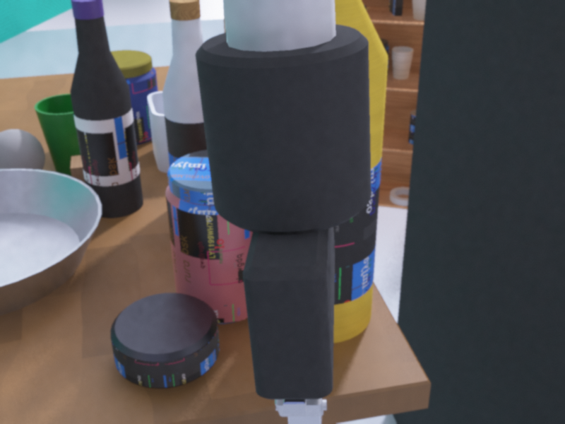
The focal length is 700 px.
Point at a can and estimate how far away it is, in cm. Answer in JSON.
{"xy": [165, 340], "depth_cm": 54.0}
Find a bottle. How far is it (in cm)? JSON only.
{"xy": [104, 116], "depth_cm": 71.5}
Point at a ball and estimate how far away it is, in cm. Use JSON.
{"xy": [20, 150], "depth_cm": 80.5}
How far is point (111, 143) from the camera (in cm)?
73.1
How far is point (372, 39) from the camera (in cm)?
48.6
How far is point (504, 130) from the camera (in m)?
1.06
